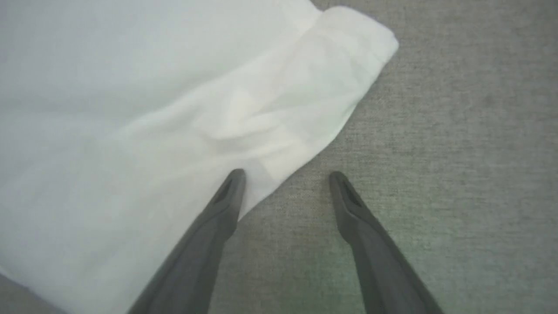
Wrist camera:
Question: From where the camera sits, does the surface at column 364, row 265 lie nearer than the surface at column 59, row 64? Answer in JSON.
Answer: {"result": true}

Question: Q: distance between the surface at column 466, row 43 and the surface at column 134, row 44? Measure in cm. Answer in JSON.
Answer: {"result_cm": 18.6}

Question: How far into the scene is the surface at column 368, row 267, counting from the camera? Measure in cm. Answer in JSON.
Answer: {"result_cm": 6.5}

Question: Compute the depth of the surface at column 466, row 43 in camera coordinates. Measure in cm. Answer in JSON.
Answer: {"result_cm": 10.9}

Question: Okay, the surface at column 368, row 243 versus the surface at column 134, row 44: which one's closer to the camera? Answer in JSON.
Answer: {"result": "surface at column 368, row 243"}

